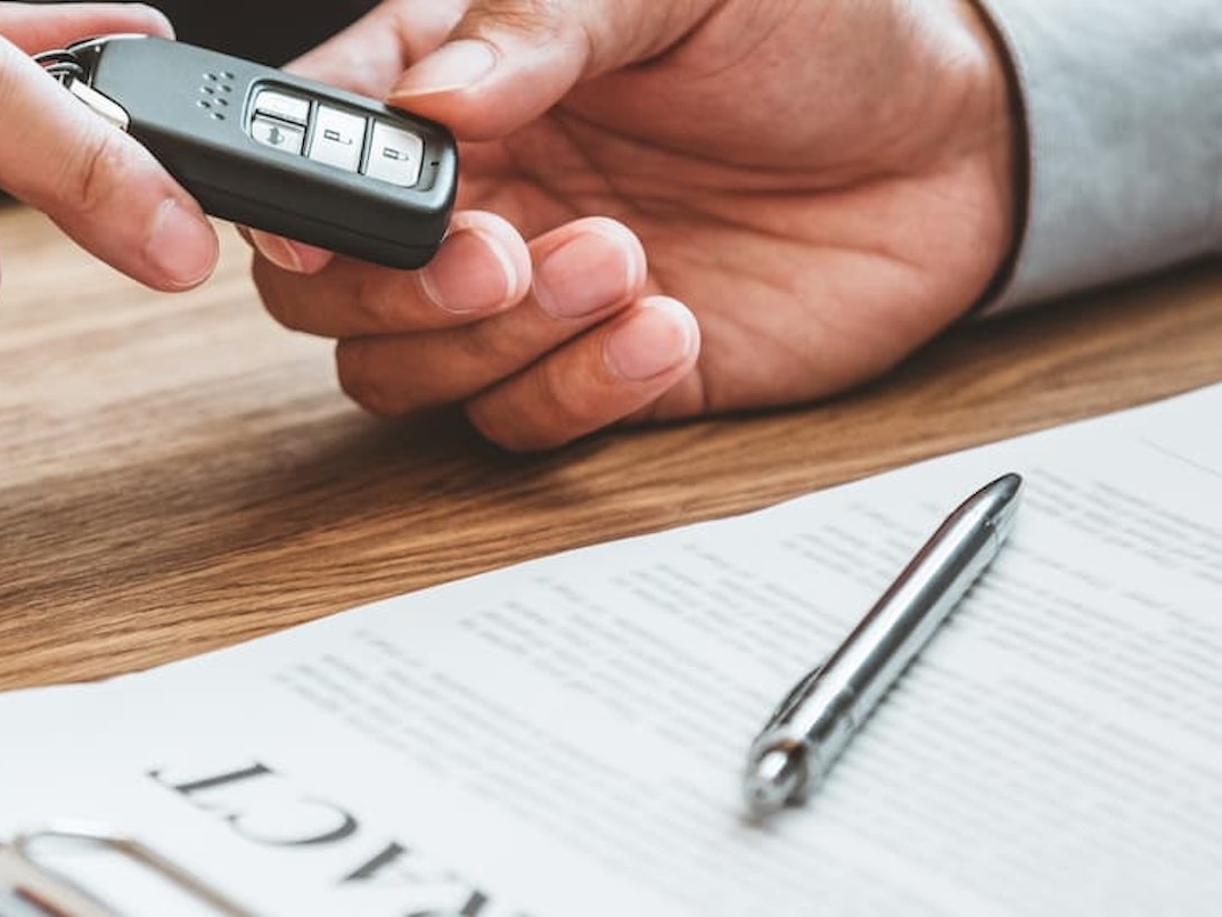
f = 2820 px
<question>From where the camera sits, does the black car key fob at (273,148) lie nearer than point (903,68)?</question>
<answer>yes</answer>
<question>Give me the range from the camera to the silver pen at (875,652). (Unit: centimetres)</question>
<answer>47.6 centimetres</answer>
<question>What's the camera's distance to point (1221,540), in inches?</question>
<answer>21.1 inches</answer>
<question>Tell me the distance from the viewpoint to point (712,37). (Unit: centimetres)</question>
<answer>63.6 centimetres</answer>
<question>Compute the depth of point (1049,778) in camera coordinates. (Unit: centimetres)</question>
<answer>45.3 centimetres</answer>
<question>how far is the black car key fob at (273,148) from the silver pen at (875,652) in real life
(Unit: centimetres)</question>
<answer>14.5 centimetres</answer>
